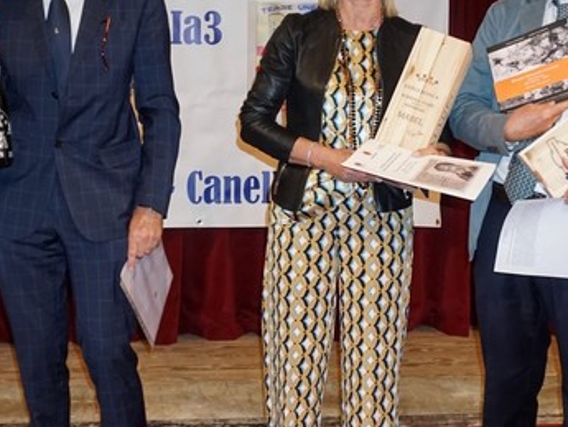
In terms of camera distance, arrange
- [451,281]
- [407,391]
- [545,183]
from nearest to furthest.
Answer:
[545,183], [407,391], [451,281]

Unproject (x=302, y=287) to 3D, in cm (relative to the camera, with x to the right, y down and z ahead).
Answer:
(5, 20, 278)

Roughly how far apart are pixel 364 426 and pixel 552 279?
0.64 metres

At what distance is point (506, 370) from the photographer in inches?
111

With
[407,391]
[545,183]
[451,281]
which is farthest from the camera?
[451,281]

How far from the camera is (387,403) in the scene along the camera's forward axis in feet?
9.38

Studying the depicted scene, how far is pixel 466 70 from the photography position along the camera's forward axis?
276cm

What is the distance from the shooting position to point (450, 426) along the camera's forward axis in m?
4.14

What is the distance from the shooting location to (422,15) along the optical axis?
522 cm

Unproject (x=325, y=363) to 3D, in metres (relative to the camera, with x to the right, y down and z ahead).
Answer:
(0.11, 0.42, 2.88)

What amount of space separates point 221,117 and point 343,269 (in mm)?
2407

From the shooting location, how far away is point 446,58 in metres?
2.70

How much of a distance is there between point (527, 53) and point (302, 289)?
837mm

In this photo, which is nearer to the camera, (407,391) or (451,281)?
(407,391)

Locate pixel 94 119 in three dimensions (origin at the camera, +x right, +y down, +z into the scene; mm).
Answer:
(-506, -251, 2708)

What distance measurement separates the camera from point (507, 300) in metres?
2.76

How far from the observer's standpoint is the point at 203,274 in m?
5.40

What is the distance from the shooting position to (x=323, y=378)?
2.90 m

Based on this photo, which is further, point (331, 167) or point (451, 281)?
point (451, 281)

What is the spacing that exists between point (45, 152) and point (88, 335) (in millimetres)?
517

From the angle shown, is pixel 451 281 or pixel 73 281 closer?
pixel 73 281

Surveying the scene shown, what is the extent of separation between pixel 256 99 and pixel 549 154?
81 cm

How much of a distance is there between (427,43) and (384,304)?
70 centimetres
